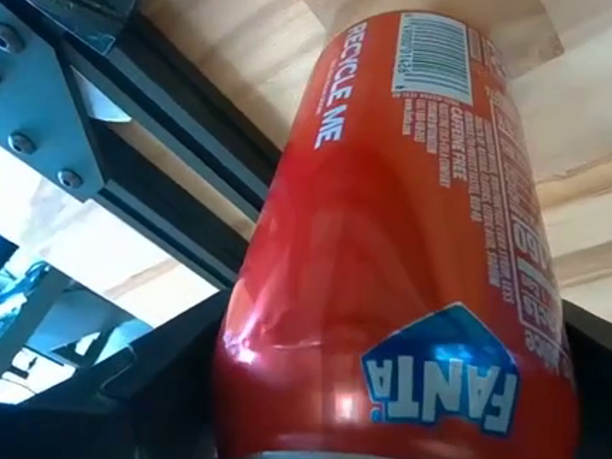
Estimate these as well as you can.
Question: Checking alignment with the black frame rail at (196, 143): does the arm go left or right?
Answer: left

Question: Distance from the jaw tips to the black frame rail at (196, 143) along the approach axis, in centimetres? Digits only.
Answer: 7

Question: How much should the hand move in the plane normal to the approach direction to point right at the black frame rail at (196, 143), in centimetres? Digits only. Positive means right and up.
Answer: -6, 3

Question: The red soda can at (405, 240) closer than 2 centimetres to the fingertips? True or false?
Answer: False

